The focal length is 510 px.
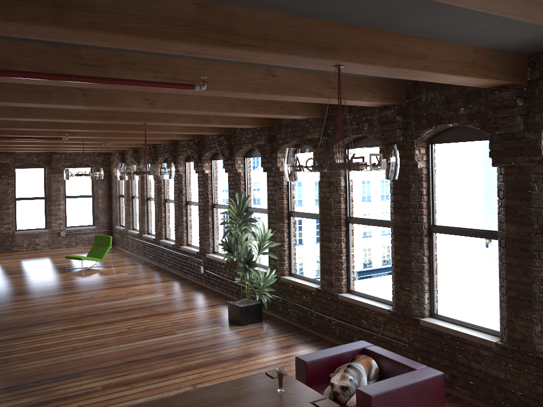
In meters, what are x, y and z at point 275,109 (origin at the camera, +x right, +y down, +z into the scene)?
(0.05, -1.23, 6.63)

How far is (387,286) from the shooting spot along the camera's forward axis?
657cm

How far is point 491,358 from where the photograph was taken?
514 cm

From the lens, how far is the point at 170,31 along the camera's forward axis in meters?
2.83

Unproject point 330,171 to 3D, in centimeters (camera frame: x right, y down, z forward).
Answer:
(37, -21, 326)

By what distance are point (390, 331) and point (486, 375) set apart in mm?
1324

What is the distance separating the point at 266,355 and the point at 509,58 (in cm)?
456

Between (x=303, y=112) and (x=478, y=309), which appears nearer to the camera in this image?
(x=478, y=309)

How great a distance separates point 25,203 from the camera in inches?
644

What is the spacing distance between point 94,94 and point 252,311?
4.27 metres

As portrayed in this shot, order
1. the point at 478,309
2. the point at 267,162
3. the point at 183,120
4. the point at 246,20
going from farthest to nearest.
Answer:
the point at 267,162
the point at 183,120
the point at 478,309
the point at 246,20

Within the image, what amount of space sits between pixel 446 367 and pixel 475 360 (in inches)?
16.1

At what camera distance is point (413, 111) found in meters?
5.74

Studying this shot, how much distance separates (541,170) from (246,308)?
489cm

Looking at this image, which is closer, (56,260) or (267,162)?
(267,162)

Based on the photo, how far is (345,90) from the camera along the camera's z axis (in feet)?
17.6

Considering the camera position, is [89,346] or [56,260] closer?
[89,346]

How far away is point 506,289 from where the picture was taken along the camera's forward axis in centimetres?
496

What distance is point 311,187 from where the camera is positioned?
25.9 feet

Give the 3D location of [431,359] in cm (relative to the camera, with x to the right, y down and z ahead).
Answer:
(177, 172, 580)

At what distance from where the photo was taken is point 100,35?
267 centimetres

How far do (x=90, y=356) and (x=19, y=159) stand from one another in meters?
11.2

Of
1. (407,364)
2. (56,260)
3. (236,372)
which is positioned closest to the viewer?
(407,364)
